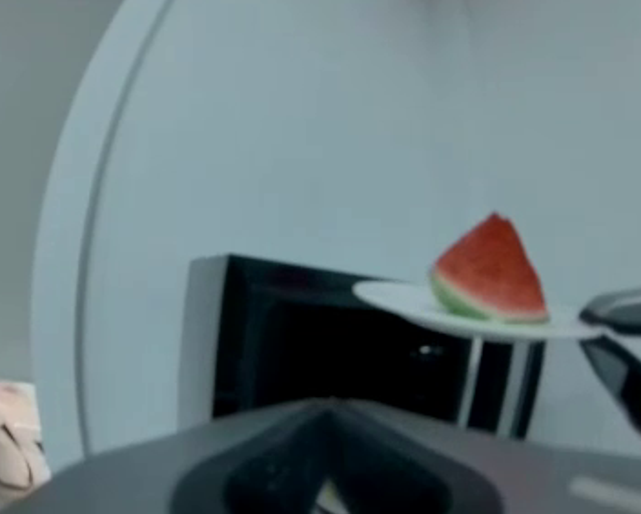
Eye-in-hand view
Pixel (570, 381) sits 19.3 in from the camera.
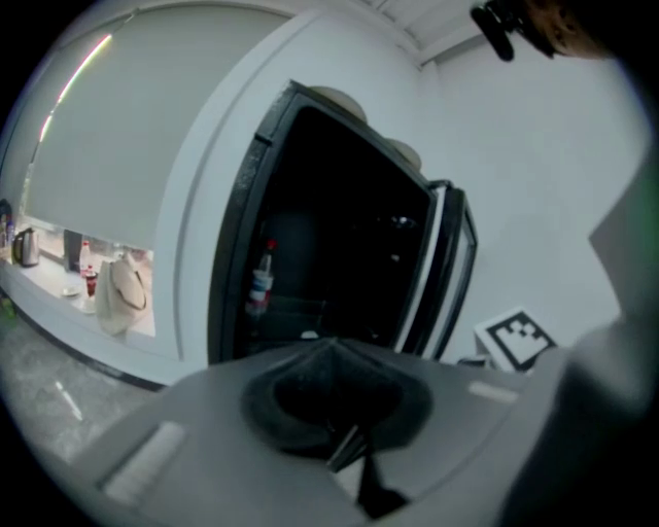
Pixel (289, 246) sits 19.0 in from the camera.
